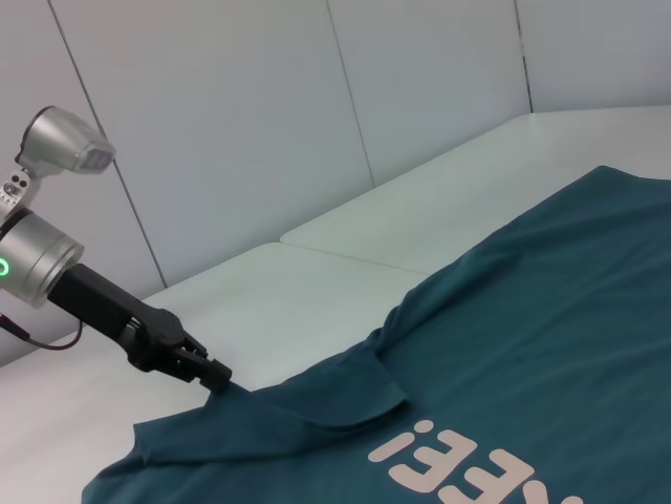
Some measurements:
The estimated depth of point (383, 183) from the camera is one hundred ten centimetres.
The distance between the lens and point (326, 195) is one hundred five centimetres.
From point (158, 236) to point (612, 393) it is sixty-eight centimetres.
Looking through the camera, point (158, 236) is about ninety-one centimetres away.
